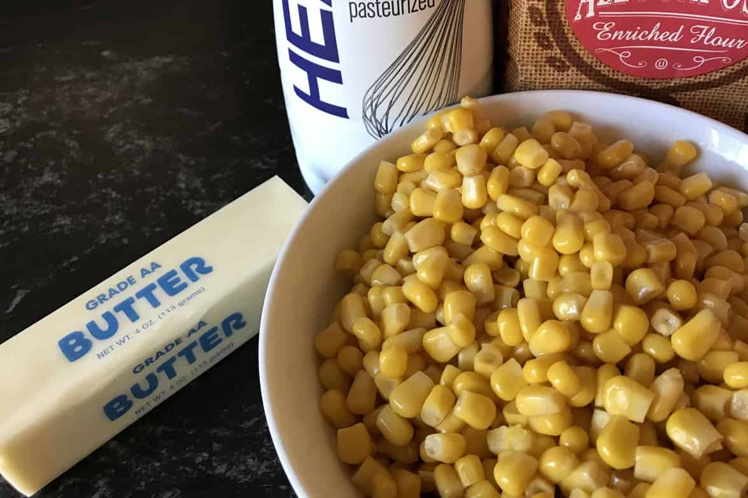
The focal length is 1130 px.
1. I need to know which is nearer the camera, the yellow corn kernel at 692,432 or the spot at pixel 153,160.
yellow corn kernel at 692,432
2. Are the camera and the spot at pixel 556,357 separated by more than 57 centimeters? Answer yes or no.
No.
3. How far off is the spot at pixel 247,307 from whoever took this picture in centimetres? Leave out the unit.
27.8
